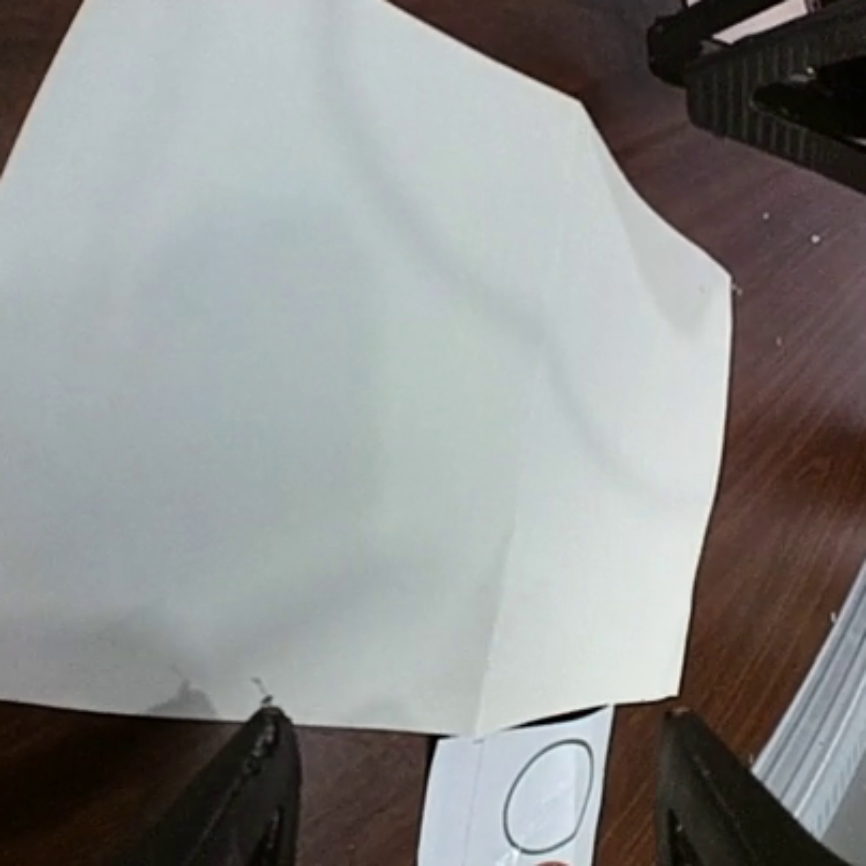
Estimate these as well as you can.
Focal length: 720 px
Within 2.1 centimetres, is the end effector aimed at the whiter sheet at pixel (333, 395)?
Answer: no
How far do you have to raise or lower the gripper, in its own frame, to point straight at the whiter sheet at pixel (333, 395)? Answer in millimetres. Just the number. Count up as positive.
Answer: 31
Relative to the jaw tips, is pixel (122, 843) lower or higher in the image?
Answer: lower
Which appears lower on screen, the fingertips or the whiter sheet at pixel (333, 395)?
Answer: the fingertips
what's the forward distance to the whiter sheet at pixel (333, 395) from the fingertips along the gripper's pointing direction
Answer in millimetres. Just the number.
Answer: 50
